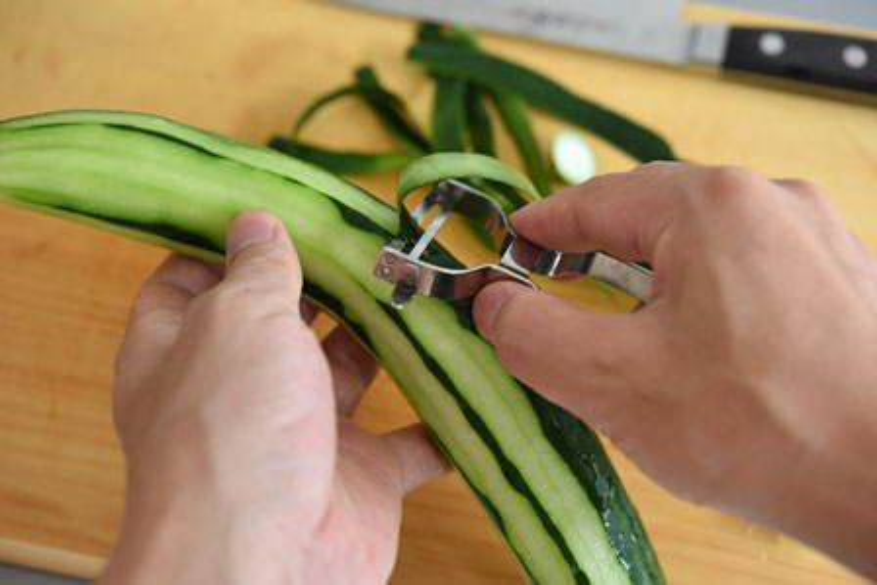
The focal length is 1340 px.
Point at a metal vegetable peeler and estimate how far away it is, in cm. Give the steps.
Position in the image: (507, 249)
Opposite edges: (384, 247), (650, 272)
Apparent size = √((650 - 384)² + (272 - 247)²) = 267 px
True size ≈ 10.1 cm
Depth = focal length × true size / apparent size = 1340 × 10.1 / 267 = 50.7 cm
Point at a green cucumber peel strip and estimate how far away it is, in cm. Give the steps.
Position in the image: (541, 96)
Opposite edges: (417, 44), (674, 155)
Apparent size = √((674 - 417)² + (155 - 44)²) = 280 px
True size ≈ 13.4 cm
Depth = focal length × true size / apparent size = 1340 × 13.4 / 280 = 64.1 cm
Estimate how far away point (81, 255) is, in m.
0.599
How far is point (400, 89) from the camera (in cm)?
66.0
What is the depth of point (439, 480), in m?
0.567
